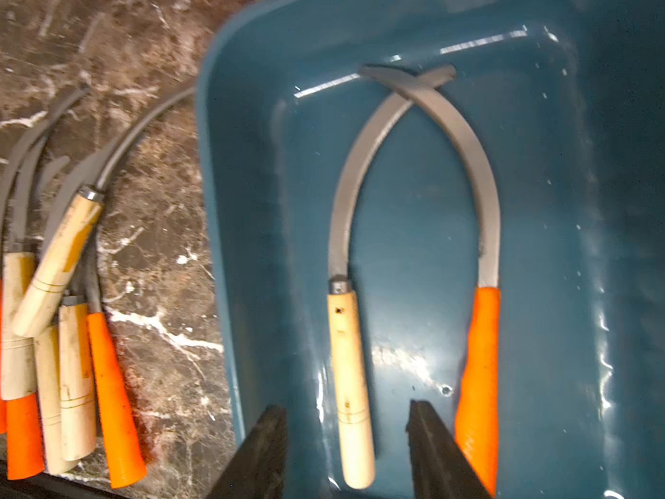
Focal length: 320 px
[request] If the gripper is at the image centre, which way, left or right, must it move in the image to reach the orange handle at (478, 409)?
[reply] right
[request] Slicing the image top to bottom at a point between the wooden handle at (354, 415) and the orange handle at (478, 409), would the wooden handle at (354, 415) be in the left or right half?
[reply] left
